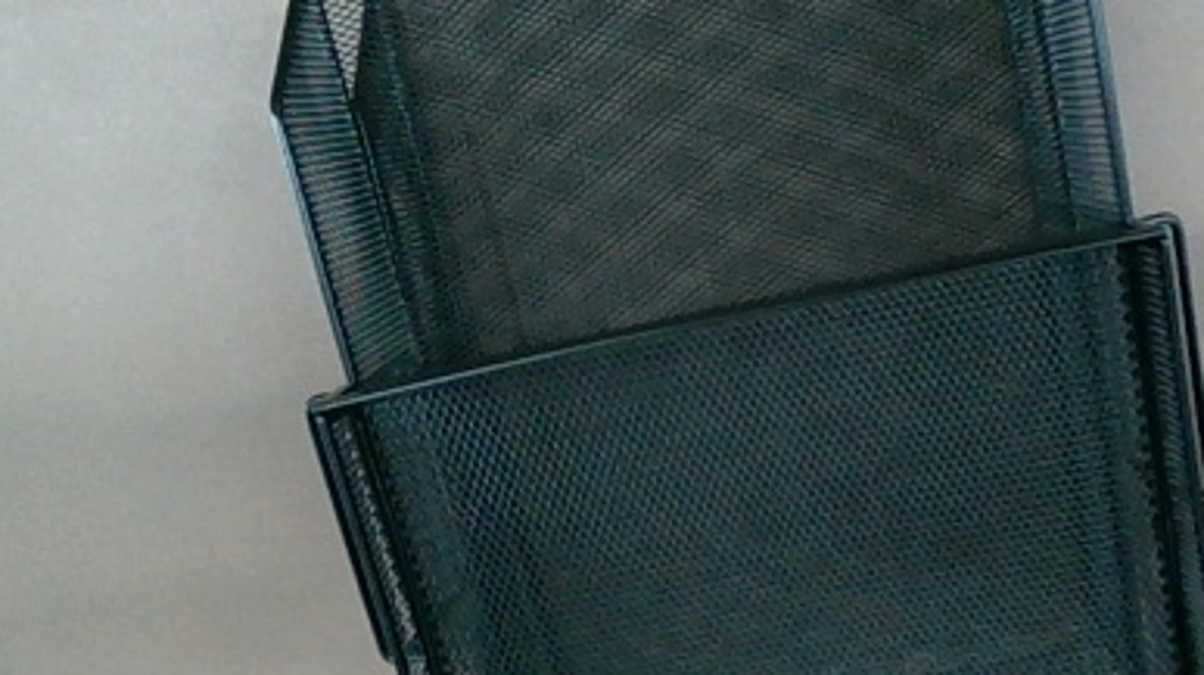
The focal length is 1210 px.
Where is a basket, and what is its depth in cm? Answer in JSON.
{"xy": [770, 409], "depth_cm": 49.2}
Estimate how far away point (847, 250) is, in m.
0.49
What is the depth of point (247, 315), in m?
0.50
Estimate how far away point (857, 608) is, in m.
0.51
